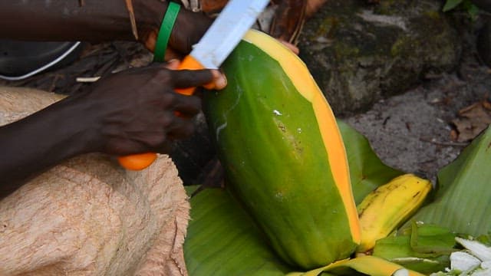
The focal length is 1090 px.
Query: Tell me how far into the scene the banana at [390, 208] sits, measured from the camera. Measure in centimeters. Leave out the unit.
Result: 151.2
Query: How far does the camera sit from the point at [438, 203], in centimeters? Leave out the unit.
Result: 151.5
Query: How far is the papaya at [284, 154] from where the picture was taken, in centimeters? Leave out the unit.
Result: 136.0
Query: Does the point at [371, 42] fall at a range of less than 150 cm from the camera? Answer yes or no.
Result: no
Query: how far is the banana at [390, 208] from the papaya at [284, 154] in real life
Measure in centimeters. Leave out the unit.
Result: 22.9
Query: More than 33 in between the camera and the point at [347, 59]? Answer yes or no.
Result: yes
